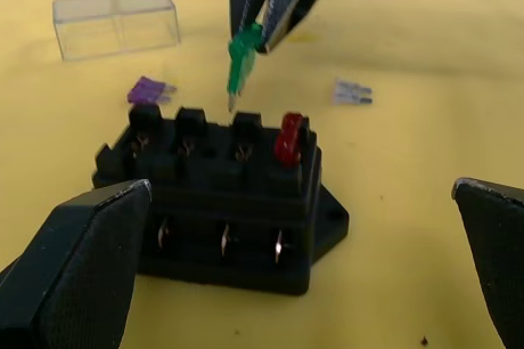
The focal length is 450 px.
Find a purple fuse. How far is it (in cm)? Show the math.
Pixel: (150, 91)
Endpoints: (128, 91), (175, 89)
Size in the image = √((175 − 128)² + (91 − 89)²) = 47 px
Real size ≈ 2.2 cm
Depth = focal length × real size / size in the image = 450 × 2.2 / 47 = 21.1 cm
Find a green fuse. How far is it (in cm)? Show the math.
Pixel: (239, 66)
Endpoints: (227, 93), (252, 22)
Size in the image = √((252 − 227)² + (93 − 22)²) = 75 px
Real size ≈ 2.0 cm
Depth = focal length × real size / size in the image = 450 × 2.0 / 75 = 12.0 cm
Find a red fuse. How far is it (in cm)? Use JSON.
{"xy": [291, 137], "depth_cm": 12.5}
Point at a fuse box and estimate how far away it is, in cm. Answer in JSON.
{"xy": [219, 202], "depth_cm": 12.2}
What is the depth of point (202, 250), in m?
0.128
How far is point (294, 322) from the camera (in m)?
0.118
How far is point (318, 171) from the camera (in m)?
0.138
